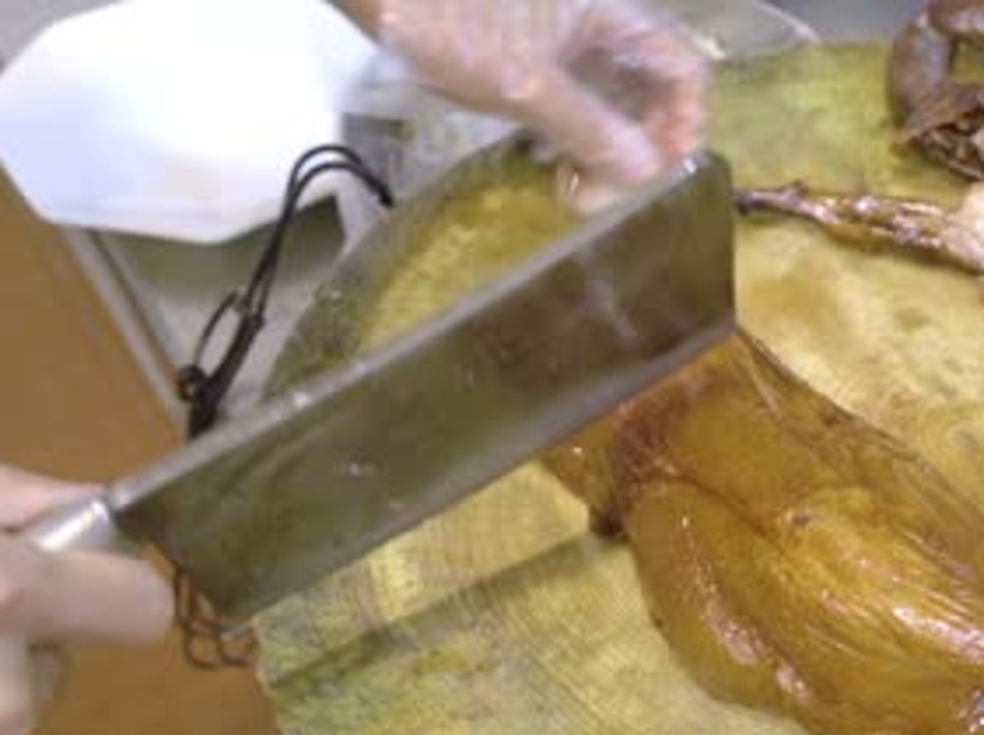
distance camera the cleaver

Around 0.683 m.

